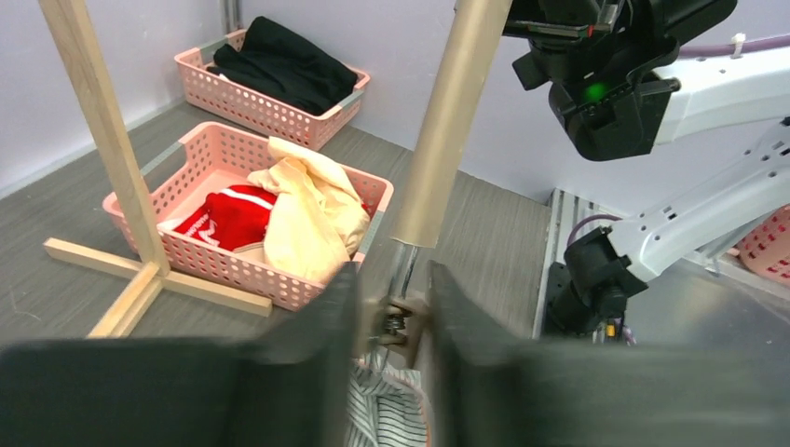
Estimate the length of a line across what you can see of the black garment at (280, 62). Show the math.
Actual span ≈ 24.6 cm
Opposite edges: (242, 46), (351, 92)
Span in the image = √((351 − 242)² + (92 − 46)²) = 118 px
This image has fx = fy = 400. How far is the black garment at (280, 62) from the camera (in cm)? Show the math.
Depth = focal length × actual span ÷ span in the image = 400 × 24.6 ÷ 118 = 83.4 cm
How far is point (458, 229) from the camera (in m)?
0.663
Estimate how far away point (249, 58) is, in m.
0.774
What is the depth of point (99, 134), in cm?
33.2
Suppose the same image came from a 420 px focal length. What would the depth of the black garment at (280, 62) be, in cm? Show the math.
Depth = focal length × actual span ÷ span in the image = 420 × 24.6 ÷ 118 = 87.6 cm
